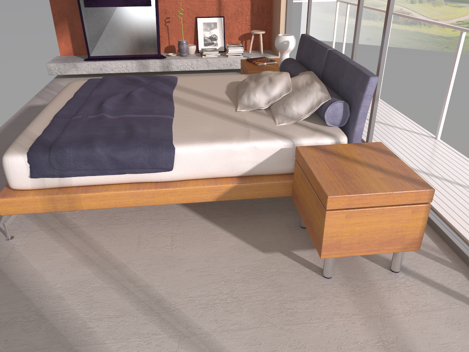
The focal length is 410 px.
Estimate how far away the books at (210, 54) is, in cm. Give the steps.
Edges: (201, 55), (219, 54)
Physical span ≈ 28.6 cm
Span in pixels = √((219 − 201)² + (55 − 54)²) = 18 px
Depth = focal length × physical span / span in pixels = 410 × 28.6 / 18 = 651.4 cm
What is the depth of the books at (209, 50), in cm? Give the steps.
Edges: (201, 51), (218, 50)
Physical span ≈ 25.9 cm
Span in pixels = √((218 − 201)² + (51 − 50)²) = 17 px
Depth = focal length × physical span / span in pixels = 410 × 25.9 / 17 = 624.6 cm
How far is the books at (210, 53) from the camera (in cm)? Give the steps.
Edges: (202, 54), (218, 53)
Physical span ≈ 26.8 cm
Span in pixels = √((218 − 202)² + (54 − 53)²) = 16 px
Depth = focal length × physical span / span in pixels = 410 × 26.8 / 16 = 686.8 cm
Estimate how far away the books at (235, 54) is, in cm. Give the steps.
Edges: (226, 54), (243, 54)
Physical span ≈ 27.7 cm
Span in pixels = 243 − 226 = 17 px
Depth = focal length × physical span / span in pixels = 410 × 27.7 / 17 = 668.1 cm
